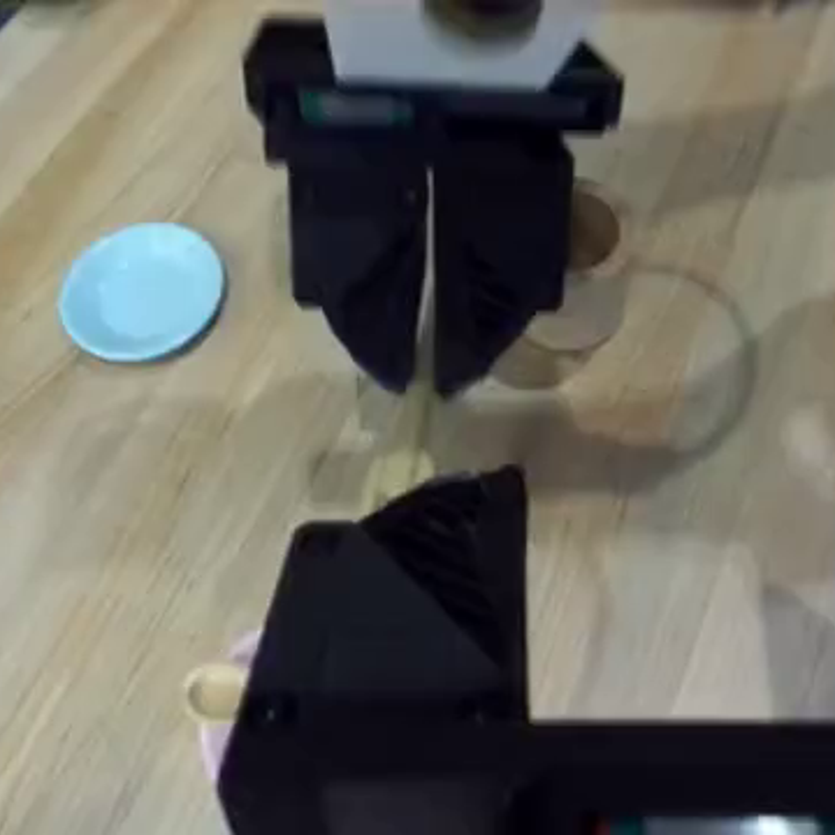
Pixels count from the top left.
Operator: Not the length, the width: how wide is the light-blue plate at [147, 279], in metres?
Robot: around 0.079m
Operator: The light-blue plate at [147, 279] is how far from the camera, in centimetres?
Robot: around 42.5cm
